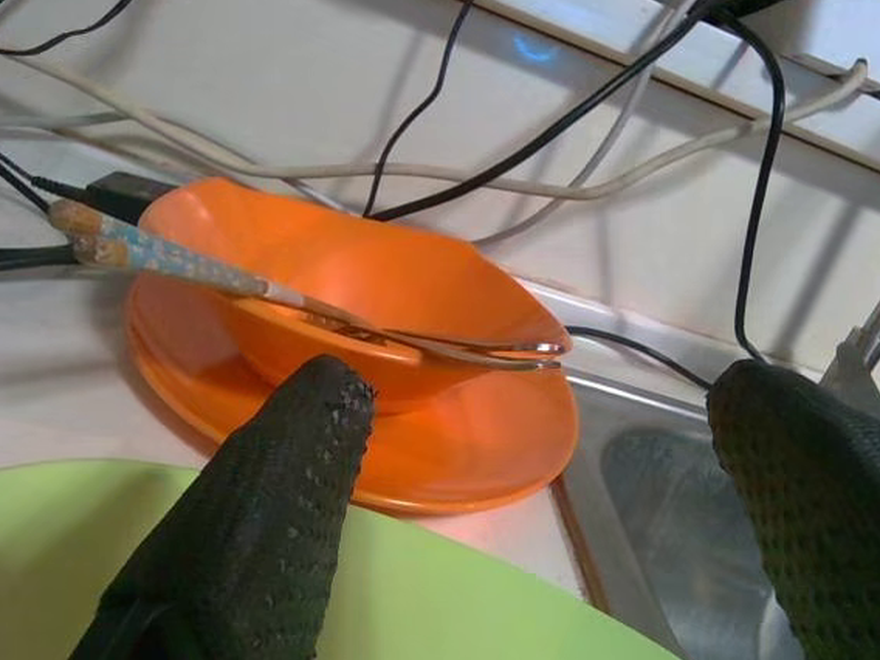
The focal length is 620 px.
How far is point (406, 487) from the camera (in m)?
0.233
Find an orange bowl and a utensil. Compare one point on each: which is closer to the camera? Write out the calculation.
Orange bowl: at (446, 295), depth ≈ 34.8 cm
Utensil: at (106, 242), depth ≈ 13.9 cm
Comparison: 13.9 < 34.8
Closer to the camera: utensil
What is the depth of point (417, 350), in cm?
21.7
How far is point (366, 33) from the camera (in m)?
0.389
